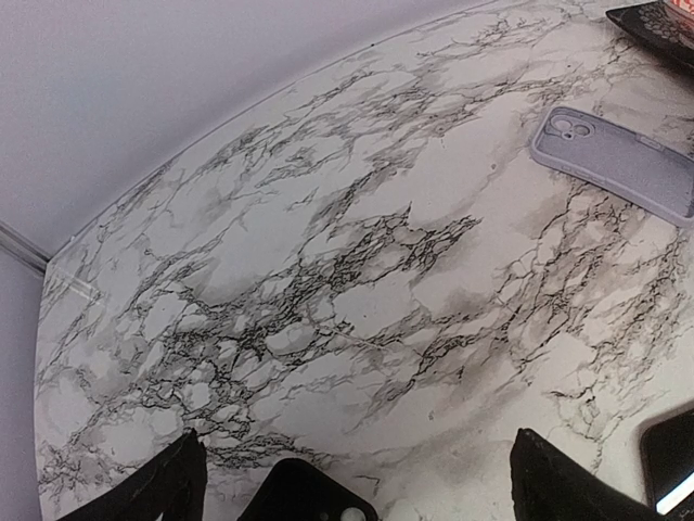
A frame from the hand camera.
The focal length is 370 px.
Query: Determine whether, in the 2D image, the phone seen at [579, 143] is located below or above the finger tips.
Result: above
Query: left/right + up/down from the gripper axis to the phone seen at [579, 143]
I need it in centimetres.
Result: 19 right / 7 up
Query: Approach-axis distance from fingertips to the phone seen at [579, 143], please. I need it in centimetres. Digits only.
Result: 22
